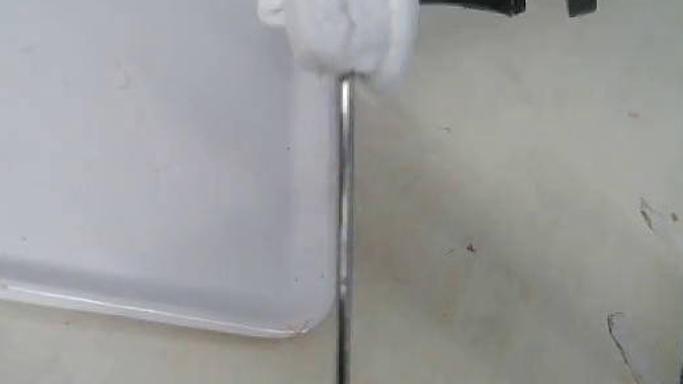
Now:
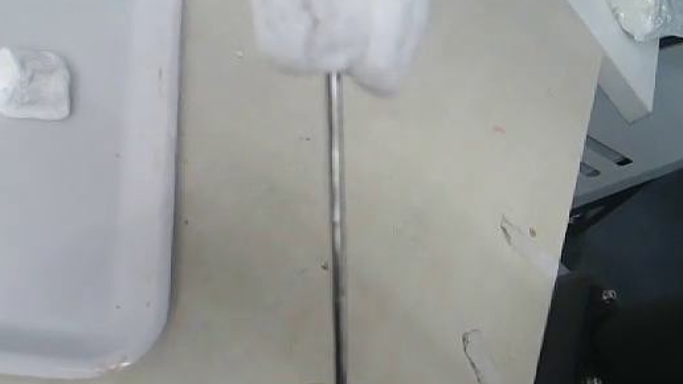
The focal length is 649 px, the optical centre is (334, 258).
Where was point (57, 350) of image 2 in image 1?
[252, 313]
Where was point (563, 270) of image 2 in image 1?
out of view
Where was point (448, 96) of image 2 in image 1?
[580, 84]
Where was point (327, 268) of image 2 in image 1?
[472, 249]
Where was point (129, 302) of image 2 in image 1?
[305, 275]
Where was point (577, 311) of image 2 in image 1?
out of view
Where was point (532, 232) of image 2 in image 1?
[674, 216]
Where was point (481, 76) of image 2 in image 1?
[613, 63]
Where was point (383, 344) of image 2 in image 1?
[529, 322]
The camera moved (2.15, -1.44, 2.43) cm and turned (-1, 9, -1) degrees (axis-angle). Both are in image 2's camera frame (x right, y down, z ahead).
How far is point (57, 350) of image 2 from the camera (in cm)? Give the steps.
Match in image 1: (252, 313)
Lens distortion: small
Corrected for the turn = (252, 313) rotated by (1, -9, 1) degrees = (145, 301)
Parallax in x = 145 - 57 = 88 px
Pixels from centre = 145 - 334 = -189 px
Depth = (focal length * move right - pixels from centre * move ahead) / parallax = (649 * 2.15 - (-189) * 2.43) / 88 = (1395.35 - (-459.27)) / 88 = 1854.62 / 88 = 21.1 cm
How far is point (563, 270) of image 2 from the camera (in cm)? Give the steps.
Match in image 1: out of view, so can't triangulate
Depth ≈ 45.2 cm
